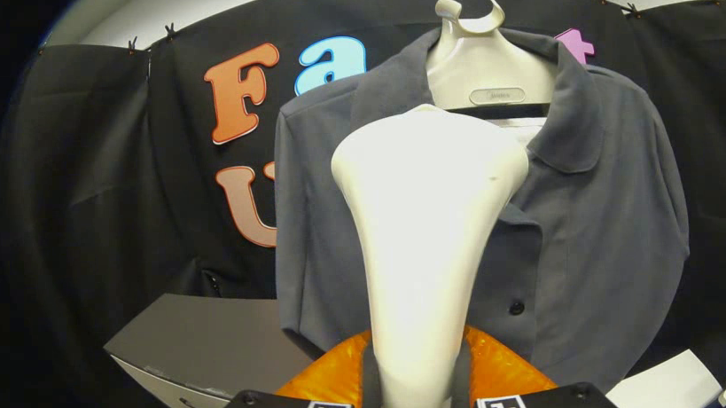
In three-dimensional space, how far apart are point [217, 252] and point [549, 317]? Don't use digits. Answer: One hundred seventeen centimetres
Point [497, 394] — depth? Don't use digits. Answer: Six centimetres
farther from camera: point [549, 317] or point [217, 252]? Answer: Point [217, 252]
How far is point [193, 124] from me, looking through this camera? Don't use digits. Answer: Eighty-eight centimetres
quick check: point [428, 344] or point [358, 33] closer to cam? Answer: Point [428, 344]
